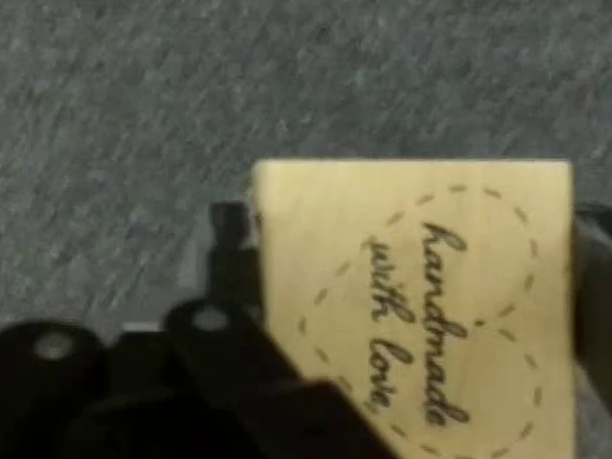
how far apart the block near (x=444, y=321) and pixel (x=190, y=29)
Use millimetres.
99 mm

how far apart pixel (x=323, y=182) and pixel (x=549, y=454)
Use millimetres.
56 mm

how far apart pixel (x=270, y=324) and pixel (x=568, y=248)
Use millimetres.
48 mm

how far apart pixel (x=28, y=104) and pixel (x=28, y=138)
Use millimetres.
8 mm

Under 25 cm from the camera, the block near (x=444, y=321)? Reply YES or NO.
YES

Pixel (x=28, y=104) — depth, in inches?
9.0 in

